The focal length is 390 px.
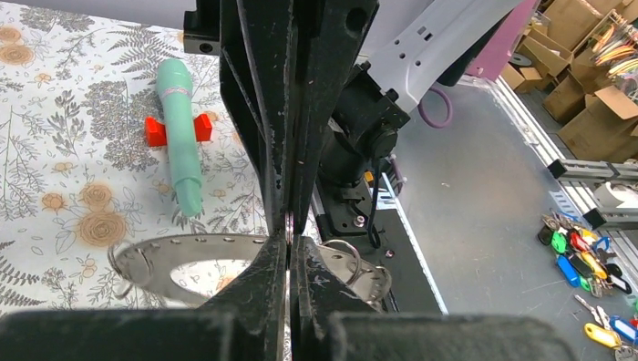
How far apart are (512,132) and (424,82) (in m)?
0.48

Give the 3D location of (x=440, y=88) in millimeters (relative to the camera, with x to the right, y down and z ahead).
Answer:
(243, -183, 806)

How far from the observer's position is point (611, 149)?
261.5 centimetres

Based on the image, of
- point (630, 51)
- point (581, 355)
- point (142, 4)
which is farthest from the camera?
point (630, 51)

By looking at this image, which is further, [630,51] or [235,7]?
[630,51]

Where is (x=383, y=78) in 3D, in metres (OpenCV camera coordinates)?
(0.067, -0.106, 0.418)

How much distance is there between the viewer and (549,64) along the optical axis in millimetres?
3118

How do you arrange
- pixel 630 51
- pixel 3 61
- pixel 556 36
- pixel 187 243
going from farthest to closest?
pixel 556 36, pixel 630 51, pixel 3 61, pixel 187 243

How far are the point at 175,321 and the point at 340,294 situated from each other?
5.9 centimetres

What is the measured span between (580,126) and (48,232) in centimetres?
314.1

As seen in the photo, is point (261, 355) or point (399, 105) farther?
point (399, 105)

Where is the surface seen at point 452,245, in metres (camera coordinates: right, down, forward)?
(0.180, 0.088, 0.534)

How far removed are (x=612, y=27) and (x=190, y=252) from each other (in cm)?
378.4

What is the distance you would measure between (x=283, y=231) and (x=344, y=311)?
66 millimetres

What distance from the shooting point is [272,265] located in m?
0.11

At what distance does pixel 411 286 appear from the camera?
1.517 feet

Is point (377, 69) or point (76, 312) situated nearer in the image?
point (76, 312)

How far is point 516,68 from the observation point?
3.04m

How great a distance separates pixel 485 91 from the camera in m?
0.87

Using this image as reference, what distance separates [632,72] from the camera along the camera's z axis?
270.3 centimetres

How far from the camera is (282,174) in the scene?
0.453 feet

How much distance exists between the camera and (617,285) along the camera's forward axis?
603 millimetres

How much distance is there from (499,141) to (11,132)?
0.76 m
